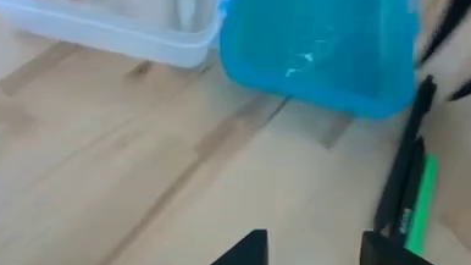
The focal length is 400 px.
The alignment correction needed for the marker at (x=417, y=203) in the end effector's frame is 0.084 meters to the right and 0.052 meters down.
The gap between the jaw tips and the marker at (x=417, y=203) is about 0.179 meters.
